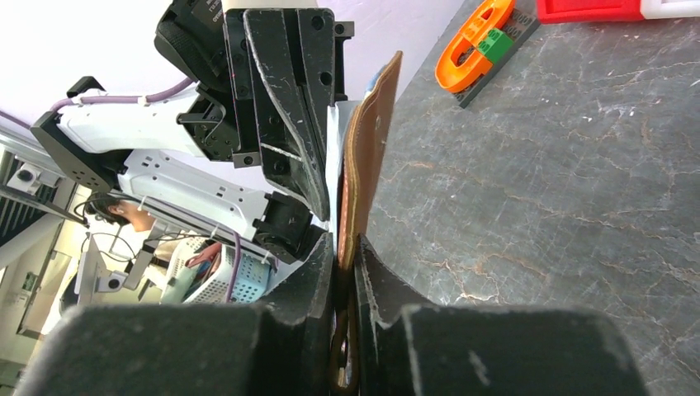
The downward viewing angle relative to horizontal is 19°.
